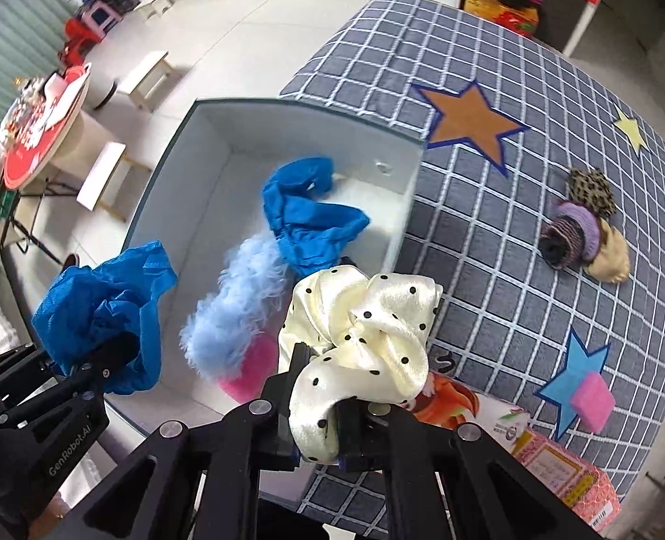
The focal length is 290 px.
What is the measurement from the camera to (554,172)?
0.269 m

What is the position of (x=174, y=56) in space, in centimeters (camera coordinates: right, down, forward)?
(-90.6, -126.4, 116.5)

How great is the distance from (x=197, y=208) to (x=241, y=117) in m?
0.108

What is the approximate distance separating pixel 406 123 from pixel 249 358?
30.0 centimetres

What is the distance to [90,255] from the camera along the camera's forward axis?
3.196 ft

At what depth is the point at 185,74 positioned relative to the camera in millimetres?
1105

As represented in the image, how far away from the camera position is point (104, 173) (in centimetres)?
81.3

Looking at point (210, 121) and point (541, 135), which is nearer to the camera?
point (210, 121)

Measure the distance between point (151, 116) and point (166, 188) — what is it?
4.320 ft

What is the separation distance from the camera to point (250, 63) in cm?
105.1

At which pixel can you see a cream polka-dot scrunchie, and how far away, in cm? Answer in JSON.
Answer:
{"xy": [359, 327], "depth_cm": 10.1}

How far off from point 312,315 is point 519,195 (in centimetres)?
28.8

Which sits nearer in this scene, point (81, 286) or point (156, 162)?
point (81, 286)

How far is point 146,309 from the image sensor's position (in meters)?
0.130

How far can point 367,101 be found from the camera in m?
0.305

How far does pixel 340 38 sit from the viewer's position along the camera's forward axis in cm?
32.8

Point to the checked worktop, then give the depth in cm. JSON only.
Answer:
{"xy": [509, 256], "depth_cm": 26.2}

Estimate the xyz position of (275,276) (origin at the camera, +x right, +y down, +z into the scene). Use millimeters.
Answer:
(-47, 5, 238)

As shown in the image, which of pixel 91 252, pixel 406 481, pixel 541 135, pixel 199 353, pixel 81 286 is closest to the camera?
pixel 406 481

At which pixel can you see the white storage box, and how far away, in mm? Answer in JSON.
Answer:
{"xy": [171, 158], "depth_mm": 211}
